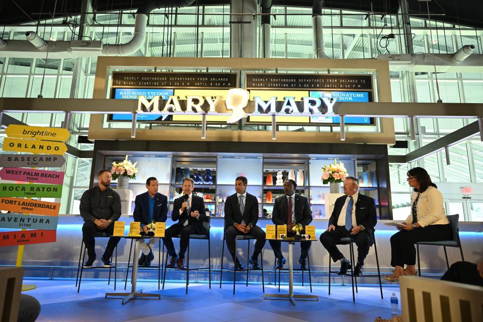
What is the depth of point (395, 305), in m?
2.83
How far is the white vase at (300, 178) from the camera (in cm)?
700.4
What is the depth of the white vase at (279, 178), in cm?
693.8
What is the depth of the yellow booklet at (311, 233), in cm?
377.5
